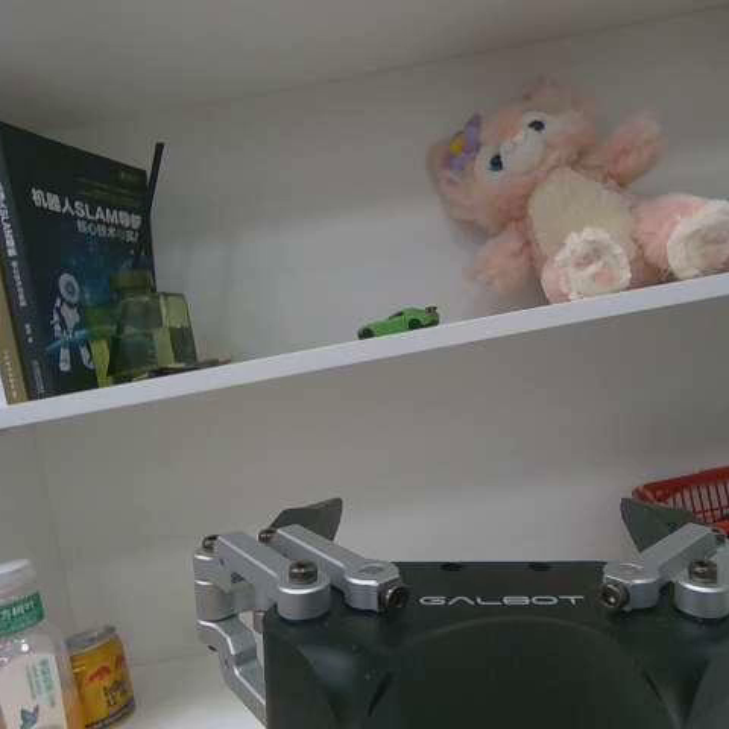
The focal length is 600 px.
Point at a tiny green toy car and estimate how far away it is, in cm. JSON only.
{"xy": [397, 319], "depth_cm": 57.5}
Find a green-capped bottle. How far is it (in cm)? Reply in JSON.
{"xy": [14, 669], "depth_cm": 51.6}
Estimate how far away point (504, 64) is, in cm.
71.6
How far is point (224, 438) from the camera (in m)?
0.739
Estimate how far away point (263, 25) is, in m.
0.578
